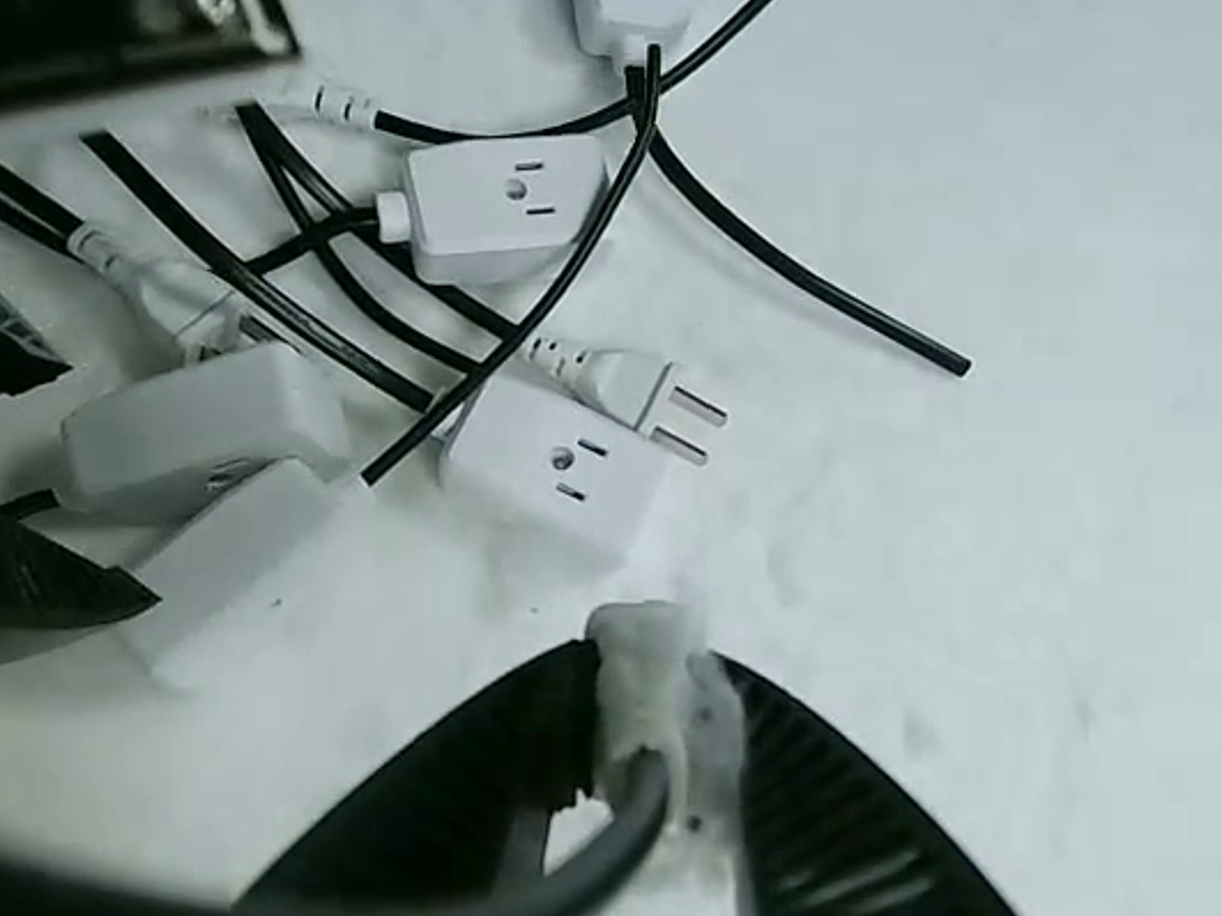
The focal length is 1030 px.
(1) Can you tell how far the white plug seen at <491, 212> is from the camera? A rough figure will do.
Solution: 9 inches
(2) Length of the white plug seen at <491, 212>? A rough figure will do.
Solution: 2 inches
(3) Would the white plug seen at <491, 212> make it through a 3 inches-wide passage?
Solution: yes
